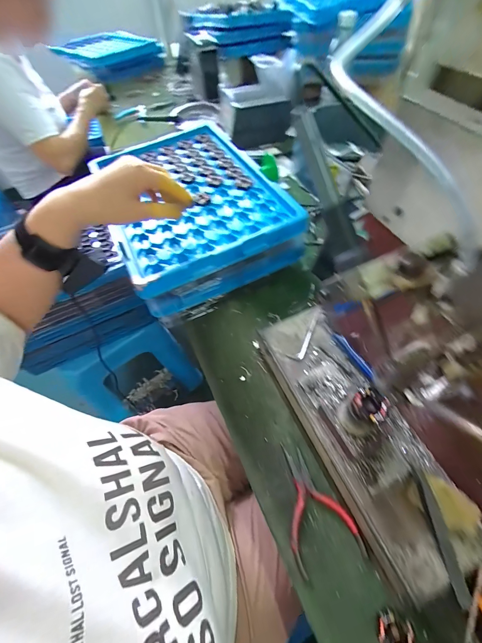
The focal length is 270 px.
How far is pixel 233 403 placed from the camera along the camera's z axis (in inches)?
14.86

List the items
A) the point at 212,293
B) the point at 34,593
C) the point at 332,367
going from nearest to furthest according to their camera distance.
the point at 34,593 → the point at 332,367 → the point at 212,293

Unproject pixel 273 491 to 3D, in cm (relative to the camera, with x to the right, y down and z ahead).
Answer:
(3.8, 19.7, 31.4)

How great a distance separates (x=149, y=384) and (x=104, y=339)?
0.303m

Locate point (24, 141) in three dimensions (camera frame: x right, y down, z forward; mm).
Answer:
(-613, -511, 770)

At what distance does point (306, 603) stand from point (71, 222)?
18.92 inches

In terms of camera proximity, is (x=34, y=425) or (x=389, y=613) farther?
(x=389, y=613)

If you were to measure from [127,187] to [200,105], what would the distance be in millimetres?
746

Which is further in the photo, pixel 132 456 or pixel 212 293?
pixel 212 293

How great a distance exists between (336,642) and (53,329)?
28.54 inches

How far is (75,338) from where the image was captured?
70.3 cm

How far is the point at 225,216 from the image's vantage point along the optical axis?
1.420 ft

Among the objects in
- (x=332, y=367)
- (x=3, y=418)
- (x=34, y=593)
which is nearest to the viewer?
(x=34, y=593)

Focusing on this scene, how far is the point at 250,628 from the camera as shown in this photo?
34.4 centimetres

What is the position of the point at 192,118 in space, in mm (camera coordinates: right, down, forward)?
(-154, -639, 855)

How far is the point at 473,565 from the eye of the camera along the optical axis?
23.5cm

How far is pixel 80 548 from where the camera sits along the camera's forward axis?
188mm

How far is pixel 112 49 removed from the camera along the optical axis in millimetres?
1080

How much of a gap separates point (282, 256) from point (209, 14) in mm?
1022

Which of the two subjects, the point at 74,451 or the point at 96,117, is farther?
the point at 96,117

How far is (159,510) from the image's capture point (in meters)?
0.249

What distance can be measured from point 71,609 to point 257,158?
0.791 meters

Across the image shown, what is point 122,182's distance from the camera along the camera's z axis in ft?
1.009
